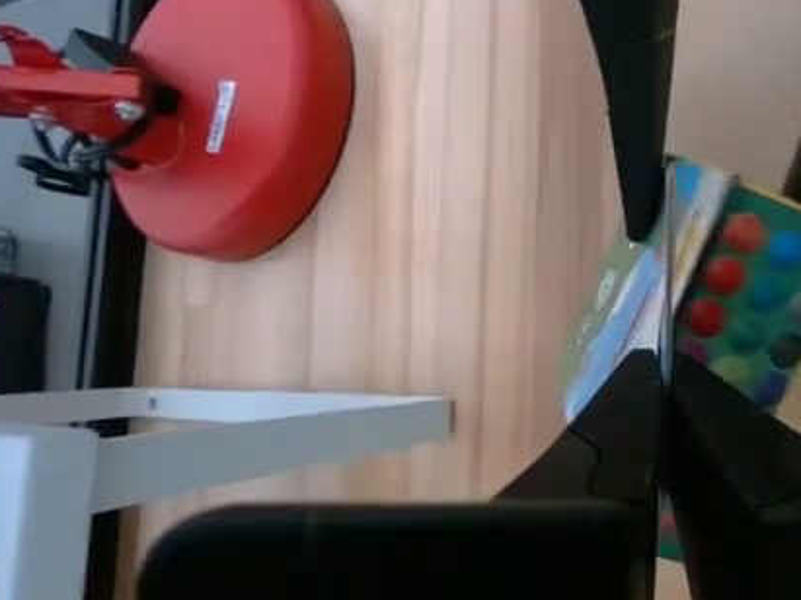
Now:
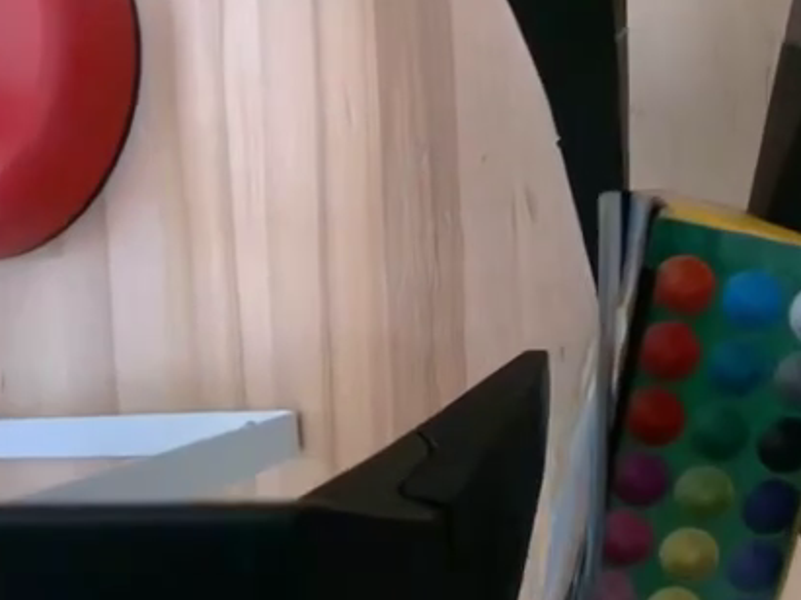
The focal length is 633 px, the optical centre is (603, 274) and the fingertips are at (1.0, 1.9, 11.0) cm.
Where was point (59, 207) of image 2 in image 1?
[284, 219]
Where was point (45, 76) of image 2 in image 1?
[287, 120]
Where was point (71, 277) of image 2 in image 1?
[286, 277]
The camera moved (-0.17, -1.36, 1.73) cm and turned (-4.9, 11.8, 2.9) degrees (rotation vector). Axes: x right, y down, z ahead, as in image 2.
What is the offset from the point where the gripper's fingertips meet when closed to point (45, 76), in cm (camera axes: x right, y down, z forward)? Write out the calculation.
Same point in image 1: (287, 120)
Lens distortion: small, but the point shifts too little to triangulate reliably
Depth ~ 20.9 cm
Right of the camera ~ -18.7 cm
Down from the camera ~ -6.6 cm
Offset = (right, down, depth) - fingertips = (-18.7, -6.6, 20.9) - (1.0, 1.9, 11.0) = (-19.7, -8.5, 9.9) cm
Between the fingers? no
